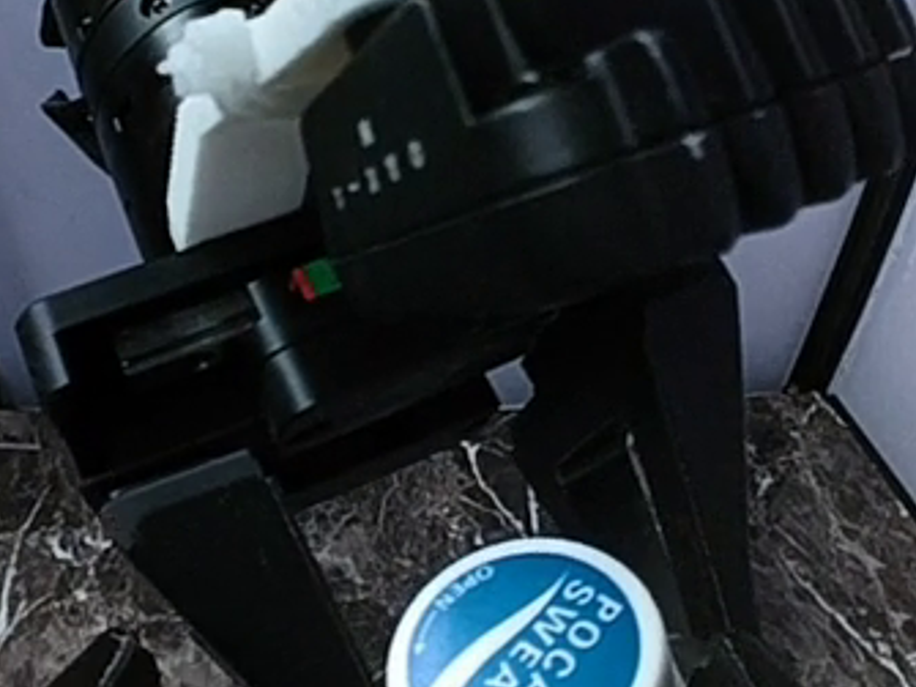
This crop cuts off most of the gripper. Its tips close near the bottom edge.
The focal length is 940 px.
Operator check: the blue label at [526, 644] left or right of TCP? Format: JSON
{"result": "right"}
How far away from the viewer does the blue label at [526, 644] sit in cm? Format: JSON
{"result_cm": 10}
